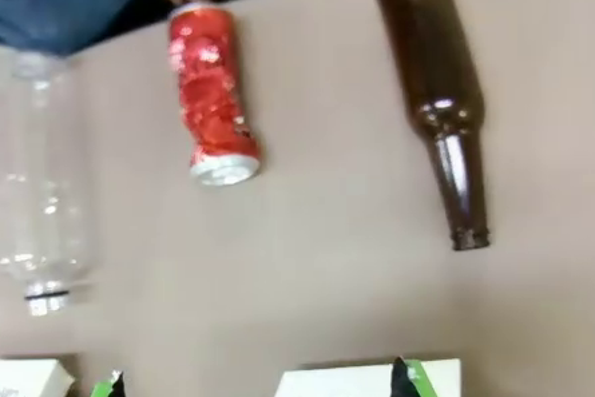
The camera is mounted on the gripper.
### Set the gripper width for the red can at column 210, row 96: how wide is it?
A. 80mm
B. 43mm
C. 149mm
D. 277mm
B

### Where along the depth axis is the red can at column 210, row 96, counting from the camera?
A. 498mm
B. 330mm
B

